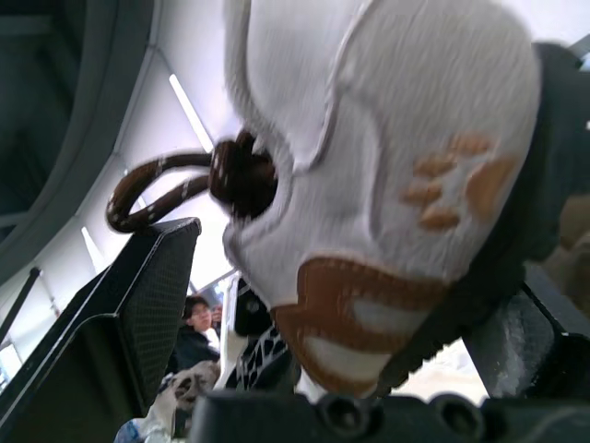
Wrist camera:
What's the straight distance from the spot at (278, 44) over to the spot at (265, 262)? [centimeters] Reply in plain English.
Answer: The actual distance between the spot at (278, 44) and the spot at (265, 262) is close to 4.1 cm.
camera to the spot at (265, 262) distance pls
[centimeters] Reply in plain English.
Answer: Relative to the camera, the spot at (265, 262) sits at a depth of 7.3 cm.
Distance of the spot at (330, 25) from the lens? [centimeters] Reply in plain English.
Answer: Looking through the camera, the spot at (330, 25) is about 6.2 cm away.
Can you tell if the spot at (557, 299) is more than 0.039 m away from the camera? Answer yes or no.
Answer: yes
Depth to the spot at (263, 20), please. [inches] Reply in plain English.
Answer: The z-distance from the camera to the spot at (263, 20) is 2.5 in.
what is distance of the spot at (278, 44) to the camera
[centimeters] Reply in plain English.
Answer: The spot at (278, 44) appears at a camera distance of 6.5 cm.
